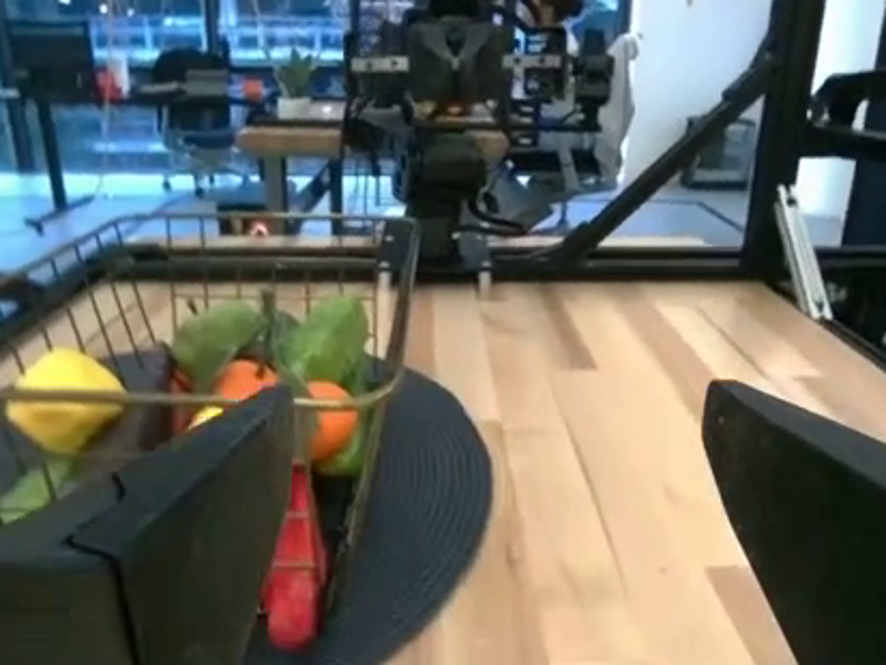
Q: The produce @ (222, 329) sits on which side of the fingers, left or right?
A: left
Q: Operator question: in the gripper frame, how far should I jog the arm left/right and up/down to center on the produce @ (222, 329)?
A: left 141 mm and down 108 mm
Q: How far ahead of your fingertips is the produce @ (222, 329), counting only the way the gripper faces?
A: 292 mm
